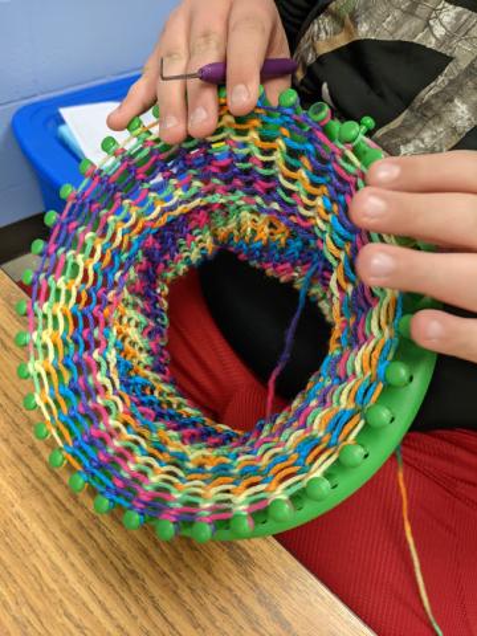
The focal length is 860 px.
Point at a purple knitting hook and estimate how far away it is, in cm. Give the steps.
Location: (221, 70)
Edges: (160, 76), (297, 66)
Apparent size = √((297 − 160)² + (76 − 66)²) = 137 px
Physical size ≈ 9.5 cm
Depth = focal length × physical size / apparent size = 860 × 9.5 / 137 = 59.6 cm
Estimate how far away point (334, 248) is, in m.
0.52
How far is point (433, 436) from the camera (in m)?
0.66
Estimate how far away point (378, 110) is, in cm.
64.1
